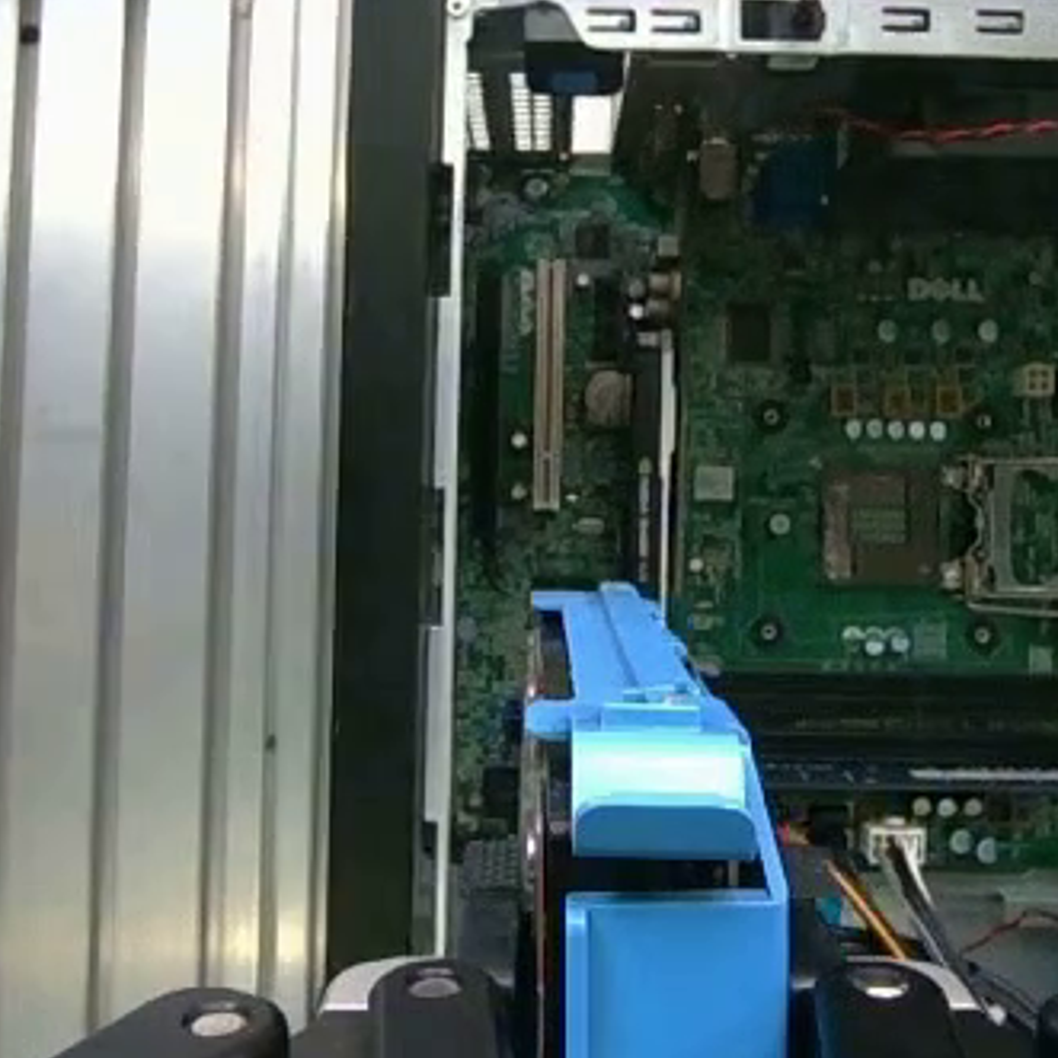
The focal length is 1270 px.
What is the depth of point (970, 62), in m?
0.297
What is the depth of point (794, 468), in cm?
44.4
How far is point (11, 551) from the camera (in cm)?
46.3
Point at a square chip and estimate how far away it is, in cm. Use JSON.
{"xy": [883, 513], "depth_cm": 44.1}
